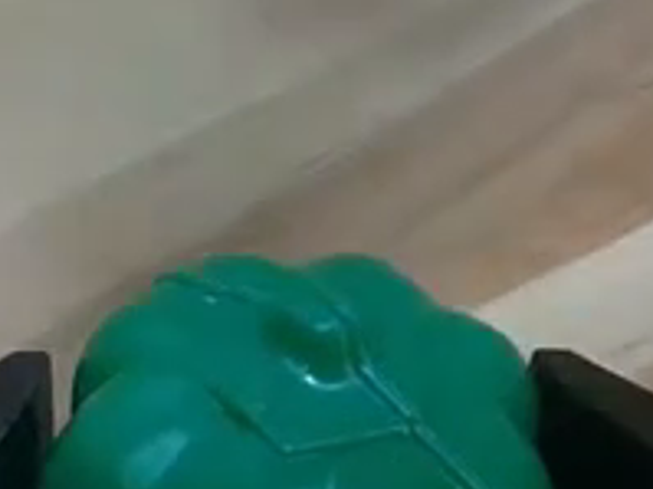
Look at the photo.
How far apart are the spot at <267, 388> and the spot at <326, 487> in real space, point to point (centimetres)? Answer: 1.0
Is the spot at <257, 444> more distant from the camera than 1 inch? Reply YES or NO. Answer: YES
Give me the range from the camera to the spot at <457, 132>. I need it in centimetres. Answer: 14.2
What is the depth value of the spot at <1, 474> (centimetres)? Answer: 8.2
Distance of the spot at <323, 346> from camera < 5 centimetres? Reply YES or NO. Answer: NO
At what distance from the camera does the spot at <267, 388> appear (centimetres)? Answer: 8.8
